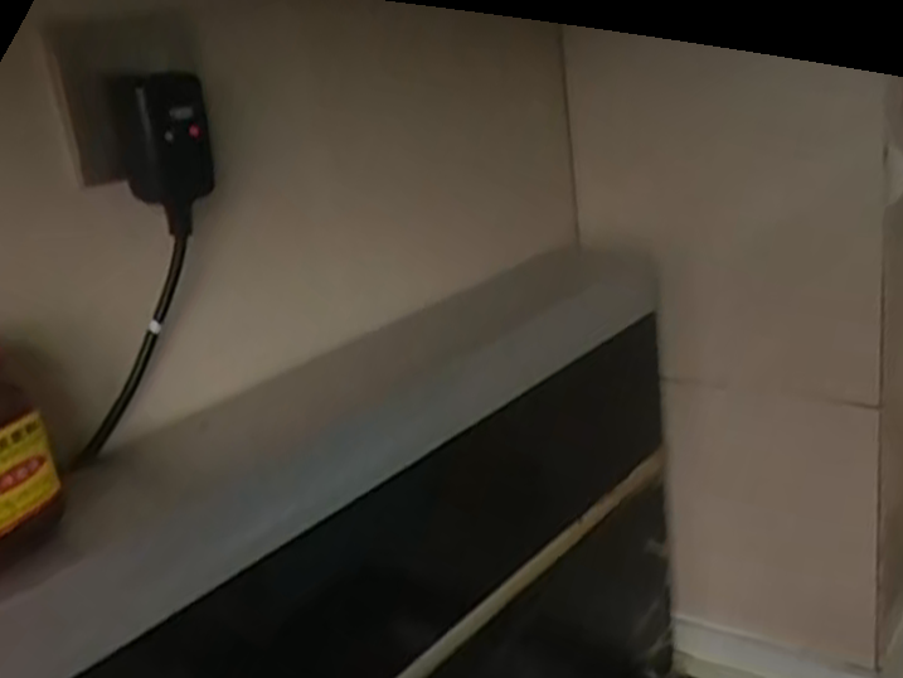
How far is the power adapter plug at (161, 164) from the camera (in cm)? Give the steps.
Opposite edges: (152, 72), (184, 236)
Real size: about 9.6 cm
Apparent size = sqrt((184 - 152)^2 + (236 - 72)^2) = 167 px
Focal length: about 940 px
Distance from the camera = focal length * real size / apparent size = 940 * 9.6 / 167 = 54.0 cm
